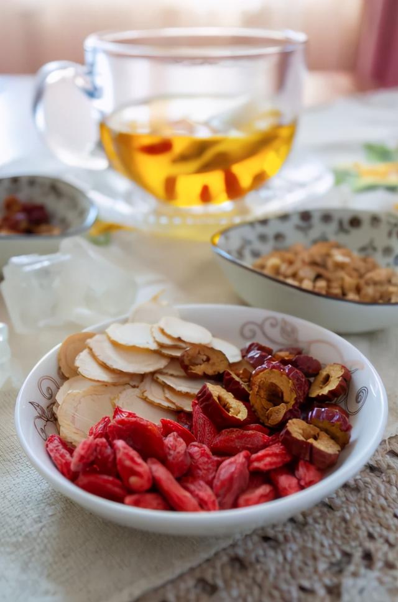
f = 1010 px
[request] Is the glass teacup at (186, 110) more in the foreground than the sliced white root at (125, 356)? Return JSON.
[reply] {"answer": false}
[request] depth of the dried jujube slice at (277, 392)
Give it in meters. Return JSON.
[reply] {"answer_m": 0.333}
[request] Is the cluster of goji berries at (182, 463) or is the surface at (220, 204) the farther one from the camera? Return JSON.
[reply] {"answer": "surface at (220, 204)"}
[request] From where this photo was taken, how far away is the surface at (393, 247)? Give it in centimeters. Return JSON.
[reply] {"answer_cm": 44.4}
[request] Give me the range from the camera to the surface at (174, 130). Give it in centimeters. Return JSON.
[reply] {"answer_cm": 47.5}
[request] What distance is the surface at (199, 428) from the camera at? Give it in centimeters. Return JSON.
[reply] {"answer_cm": 32.6}
